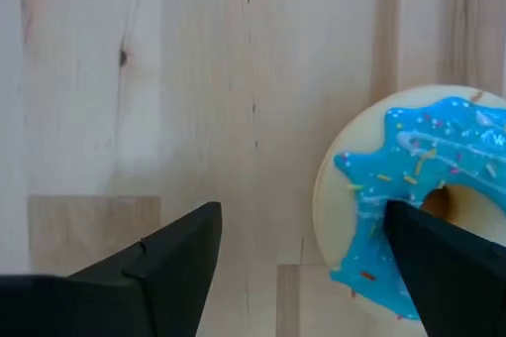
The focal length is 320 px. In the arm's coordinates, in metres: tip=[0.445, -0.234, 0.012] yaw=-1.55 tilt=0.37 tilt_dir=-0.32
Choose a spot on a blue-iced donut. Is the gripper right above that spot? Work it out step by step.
Blue-iced donut: pixel (459, 143)
Spot straight below the gripper: (300, 211)
Error right in the image: about 0.046 m
Error up in the image: about 0.024 m
Image right, in the arm's axes = (cos(yaw), sin(yaw)) = (cos(-1.55), sin(-1.55)) = (0.021, -1.000)
Image up, in the arm's axes = (-sin(yaw), cos(yaw)) = (1.000, 0.021)
Move = error right * image right + error up * image up = 0.046 * (0.021, -1.000) + 0.024 * (1.000, 0.021) = (0.025, -0.045) m
New position = tip + move = (0.445, -0.234) + (0.025, -0.045) = (0.470, -0.279) m
Length of the move = sqrt(0.025^2 + (-0.045)^2) = 0.051 m
Lined up (within 0.02 m)? 0.051 >= 0.02, so no
